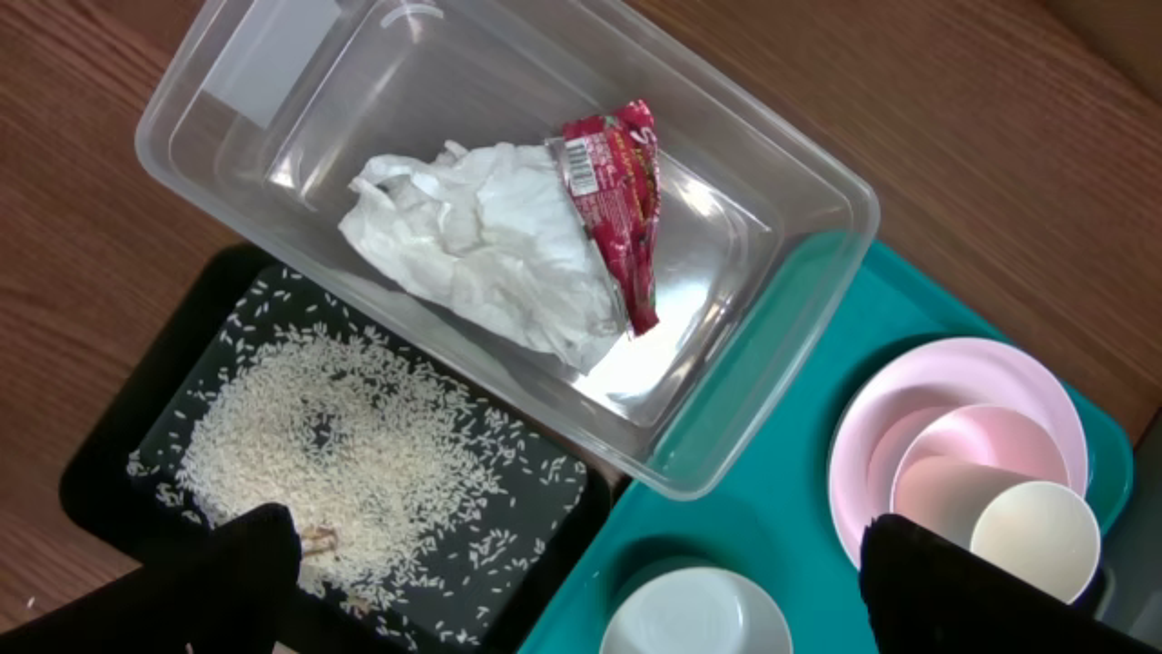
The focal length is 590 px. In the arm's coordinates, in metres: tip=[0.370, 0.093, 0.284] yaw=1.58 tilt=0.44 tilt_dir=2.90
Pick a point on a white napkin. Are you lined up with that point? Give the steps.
White napkin: pixel (462, 224)
Going straight down, the gripper lands at: (530, 366)
Gap right in the image ≈ -0.040 m
Gap up in the image ≈ 0.084 m
Image right, in the arm's axes = (cos(yaw), sin(yaw)) = (cos(1.58), sin(1.58)) = (-0.009, 1.000)
Image up, in the arm's axes = (-sin(yaw), cos(yaw)) = (-1.000, -0.009)
Move = gap right × image right + gap up × image up = -0.040 × (-0.009, 1.000) + 0.084 × (-1.000, -0.009) = (-0.084, -0.041) m
Target = tip + move = (0.370, 0.093) + (-0.084, -0.041) = (0.286, 0.052) m
Distance to move = √((-0.084)² + (-0.041)²) = 0.093 m
Lined up (within 0.02 m)? 0.093 ≥ 0.02, so no
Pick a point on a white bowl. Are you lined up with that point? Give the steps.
White bowl: pixel (699, 611)
Going straight down, the gripper lands at: (530, 366)
Gap right in the image ≈ 0.115 m
Gap up in the image ≈ -0.166 m
Image right, in the arm's axes = (cos(yaw), sin(yaw)) = (cos(1.58), sin(1.58)) = (-0.009, 1.000)
Image up, in the arm's axes = (-sin(yaw), cos(yaw)) = (-1.000, -0.009)
Move = gap right × image right + gap up × image up = 0.115 × (-0.009, 1.000) + (-0.166) × (-1.000, -0.009) = (0.165, 0.116) m
Target = tip + move = (0.370, 0.093) + (0.165, 0.116) = (0.535, 0.209) m
Distance to move = √(0.165² + 0.116²) = 0.202 m
Lined up (within 0.02 m)? 0.202 ≥ 0.02, so no
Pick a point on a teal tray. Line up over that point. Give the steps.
Teal tray: pixel (756, 525)
Going straight down, the gripper lands at: (530, 366)
Gap right in the image ≈ 0.154 m
Gap up in the image ≈ -0.109 m
Image right, in the arm's axes = (cos(yaw), sin(yaw)) = (cos(1.58), sin(1.58)) = (-0.009, 1.000)
Image up, in the arm's axes = (-sin(yaw), cos(yaw)) = (-1.000, -0.009)
Move = gap right × image right + gap up × image up = 0.154 × (-0.009, 1.000) + (-0.109) × (-1.000, -0.009) = (0.108, 0.155) m
Target = tip + move = (0.370, 0.093) + (0.108, 0.155) = (0.478, 0.248) m
Distance to move = √(0.108² + 0.155²) = 0.189 m
Lined up already (within 0.02 m)? 0.189 ≥ 0.02, so no
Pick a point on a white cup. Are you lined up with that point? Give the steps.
White cup: pixel (1006, 515)
Going straight down, the gripper lands at: (530, 366)
Gap right in the image ≈ 0.255 m
Gap up in the image ≈ -0.071 m
Image right, in the arm's axes = (cos(yaw), sin(yaw)) = (cos(1.58), sin(1.58)) = (-0.009, 1.000)
Image up, in the arm's axes = (-sin(yaw), cos(yaw)) = (-1.000, -0.009)
Move = gap right × image right + gap up × image up = 0.255 × (-0.009, 1.000) + (-0.071) × (-1.000, -0.009) = (0.069, 0.256) m
Target = tip + move = (0.370, 0.093) + (0.069, 0.256) = (0.439, 0.349) m
Distance to move = √(0.069² + 0.256²) = 0.265 m
Lined up (within 0.02 m)? 0.265 ≥ 0.02, so no
